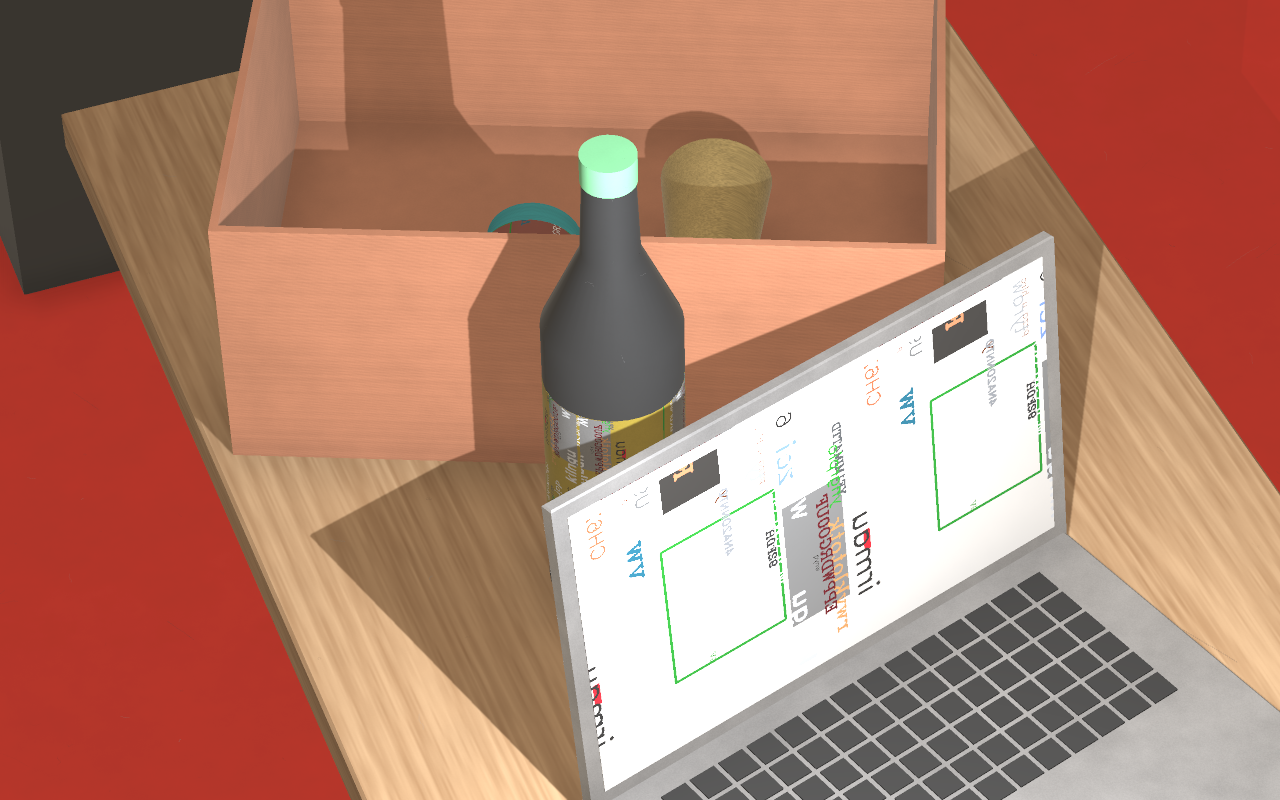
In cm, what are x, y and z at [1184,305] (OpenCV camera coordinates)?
(49.5, -8.6, 378.1)

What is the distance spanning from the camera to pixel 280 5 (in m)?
2.487

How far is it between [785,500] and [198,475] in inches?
61.49

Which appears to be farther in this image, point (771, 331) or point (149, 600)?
point (149, 600)

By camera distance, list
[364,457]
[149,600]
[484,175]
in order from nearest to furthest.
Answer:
[364,457]
[484,175]
[149,600]

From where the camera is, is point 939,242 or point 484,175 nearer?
point 939,242

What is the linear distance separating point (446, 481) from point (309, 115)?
33.2cm

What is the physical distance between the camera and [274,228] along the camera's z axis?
2.260 metres

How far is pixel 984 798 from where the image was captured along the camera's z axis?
2166 millimetres

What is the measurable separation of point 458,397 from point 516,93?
0.296 m

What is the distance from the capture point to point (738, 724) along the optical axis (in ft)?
7.235

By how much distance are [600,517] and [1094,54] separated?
6.795 ft

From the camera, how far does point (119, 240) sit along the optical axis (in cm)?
251.4

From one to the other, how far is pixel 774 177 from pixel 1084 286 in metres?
0.207

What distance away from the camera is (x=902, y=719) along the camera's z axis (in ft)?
7.240

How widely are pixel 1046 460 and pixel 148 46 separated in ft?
5.211

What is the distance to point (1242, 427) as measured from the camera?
366.4 centimetres

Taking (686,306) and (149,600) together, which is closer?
(686,306)

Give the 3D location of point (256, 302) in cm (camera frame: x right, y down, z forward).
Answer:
(-21.2, -5.4, 229.4)

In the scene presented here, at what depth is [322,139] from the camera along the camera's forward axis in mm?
2574

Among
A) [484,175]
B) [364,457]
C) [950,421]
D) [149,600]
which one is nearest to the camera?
[950,421]

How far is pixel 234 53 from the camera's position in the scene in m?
3.712

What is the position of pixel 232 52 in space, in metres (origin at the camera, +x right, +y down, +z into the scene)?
(-0.364, -0.310, 3.710)
